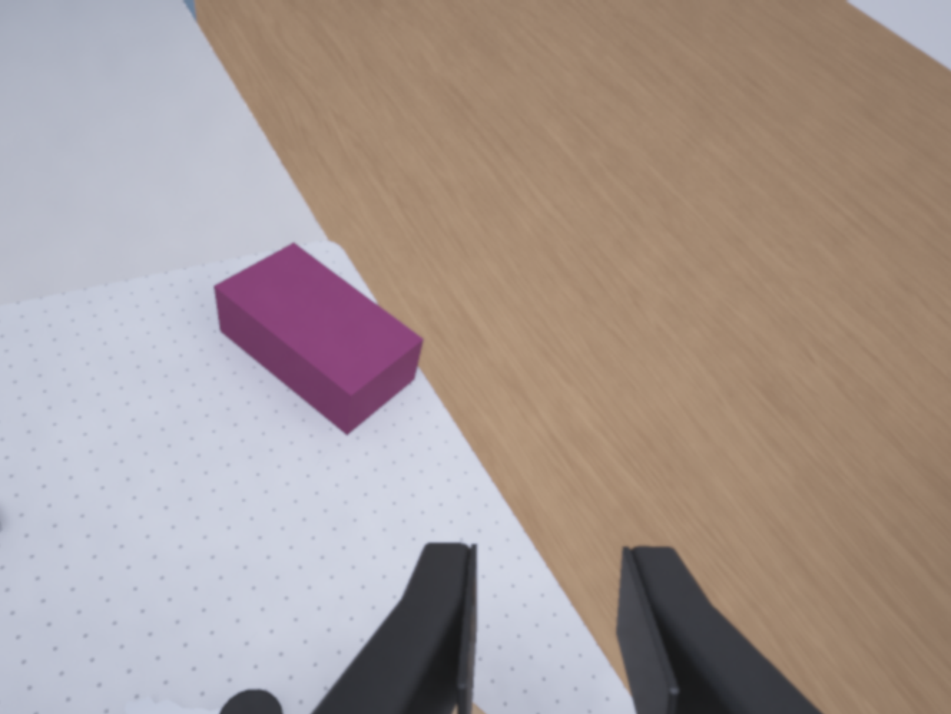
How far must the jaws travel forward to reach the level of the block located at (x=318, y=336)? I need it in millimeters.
180 millimeters
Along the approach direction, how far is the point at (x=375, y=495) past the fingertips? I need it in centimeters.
15.3 centimeters
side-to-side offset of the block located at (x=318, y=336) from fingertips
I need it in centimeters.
left by 9.5 centimeters
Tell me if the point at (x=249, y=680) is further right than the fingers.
no
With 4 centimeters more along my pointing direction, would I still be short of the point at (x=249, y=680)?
yes
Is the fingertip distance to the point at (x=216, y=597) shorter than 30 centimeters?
yes
